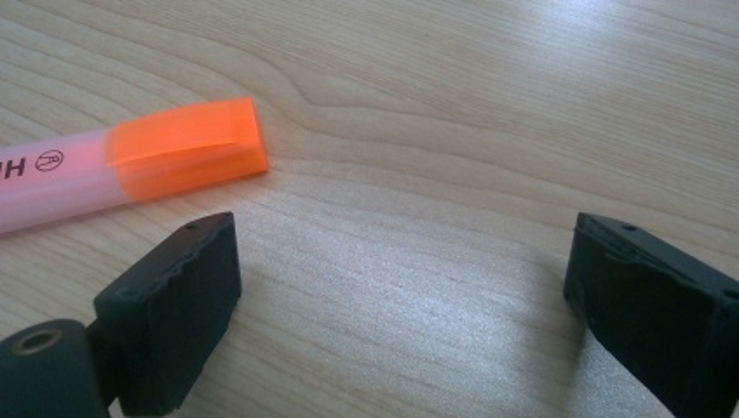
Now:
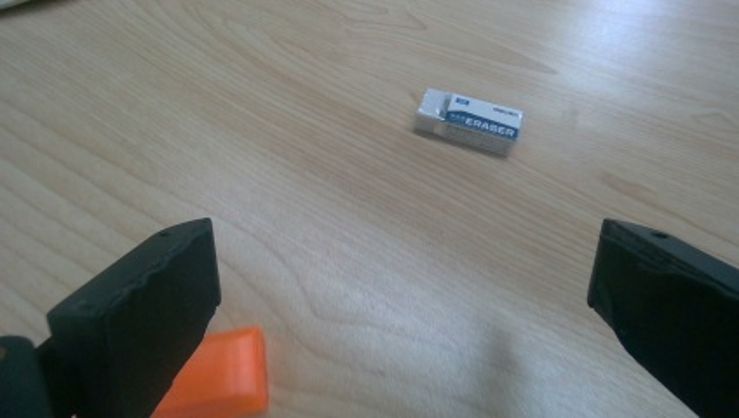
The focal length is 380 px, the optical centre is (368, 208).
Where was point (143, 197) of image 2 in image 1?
[127, 28]
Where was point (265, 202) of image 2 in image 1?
[251, 24]
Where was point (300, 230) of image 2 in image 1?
[288, 43]
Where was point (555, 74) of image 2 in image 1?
out of view
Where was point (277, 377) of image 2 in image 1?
[275, 151]
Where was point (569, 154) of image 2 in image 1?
out of view
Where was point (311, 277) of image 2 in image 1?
[301, 76]
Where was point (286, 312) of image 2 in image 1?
[280, 103]
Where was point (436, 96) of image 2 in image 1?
out of view
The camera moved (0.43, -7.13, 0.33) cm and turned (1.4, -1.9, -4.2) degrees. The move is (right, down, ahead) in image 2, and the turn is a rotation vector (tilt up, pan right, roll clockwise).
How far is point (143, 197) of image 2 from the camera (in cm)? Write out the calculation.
Same point in image 1: (127, 28)
Lens distortion: small
With the camera's turn undone = (127, 28) rotated by (-1.4, 1.9, 4.2) degrees = (160, 26)
Parallax in y = 26 − 197 = -171 px
Pixels from centre = 26 − 208 = -182 px
Depth = (focal length × move down − pixels from centre × move ahead) / parallax = (380 × (-7.13) − (-182) × 0.33) / (-171) = (-2709.4 − (-60.06)) / (-171) = -2649.34 / (-171) = 15.5 cm
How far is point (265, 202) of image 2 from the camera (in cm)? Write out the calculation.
Same point in image 1: (251, 24)
Lens distortion: small
With the camera's turn undone = (251, 24) rotated by (-1.4, 1.9, 4.2) degrees = (279, 29)
Parallax in y = 29 − 202 = -173 px
Pixels from centre = 29 − 208 = -179 px
Depth = (focal length × move down − pixels from centre × move ahead) / parallax = (380 × (-7.13) − (-179) × 0.33) / (-173) = (-2709.4 − (-59.07)) / (-173) = -2650.33 / (-173) = 15.3 cm
